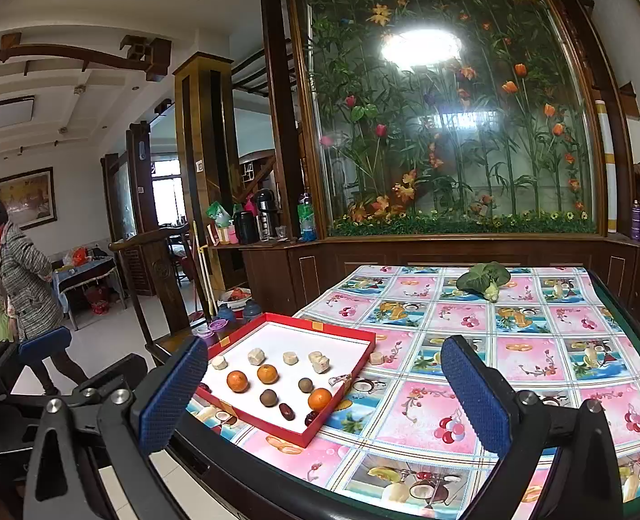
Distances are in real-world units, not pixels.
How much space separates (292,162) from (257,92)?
121.80 inches

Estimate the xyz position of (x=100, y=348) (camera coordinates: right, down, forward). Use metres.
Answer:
(-2.201, 0.889, 2.037)

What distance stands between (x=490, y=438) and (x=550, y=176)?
168.7 cm

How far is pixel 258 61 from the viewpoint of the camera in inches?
113.92

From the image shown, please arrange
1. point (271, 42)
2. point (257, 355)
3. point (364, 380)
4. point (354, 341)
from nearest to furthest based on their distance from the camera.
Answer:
point (364, 380), point (257, 355), point (354, 341), point (271, 42)

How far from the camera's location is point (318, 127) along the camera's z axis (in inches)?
66.54

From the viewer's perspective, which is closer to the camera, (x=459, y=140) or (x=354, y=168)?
(x=459, y=140)

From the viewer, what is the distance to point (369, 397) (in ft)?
1.198

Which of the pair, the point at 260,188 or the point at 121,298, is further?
the point at 121,298

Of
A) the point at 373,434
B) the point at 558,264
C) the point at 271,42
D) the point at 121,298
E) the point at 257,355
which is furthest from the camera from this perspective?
the point at 121,298

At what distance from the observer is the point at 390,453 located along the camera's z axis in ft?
0.846

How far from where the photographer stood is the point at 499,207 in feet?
4.277

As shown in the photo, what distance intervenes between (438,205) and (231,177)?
1.786 metres

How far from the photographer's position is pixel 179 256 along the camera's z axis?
3.599m

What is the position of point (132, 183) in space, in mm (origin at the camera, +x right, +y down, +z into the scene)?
(-2641, -1078, 3154)

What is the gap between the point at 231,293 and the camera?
222.6 cm

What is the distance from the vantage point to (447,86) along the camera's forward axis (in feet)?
4.039

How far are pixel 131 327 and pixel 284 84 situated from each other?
285.8 cm

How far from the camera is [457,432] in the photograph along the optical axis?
10.33 inches

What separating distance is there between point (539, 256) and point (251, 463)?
1.569 metres

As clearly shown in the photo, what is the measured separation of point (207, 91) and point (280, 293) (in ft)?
6.243

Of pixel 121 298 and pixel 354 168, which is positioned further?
pixel 121 298

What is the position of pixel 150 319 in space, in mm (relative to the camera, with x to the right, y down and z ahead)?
(-1940, 681, 2716)
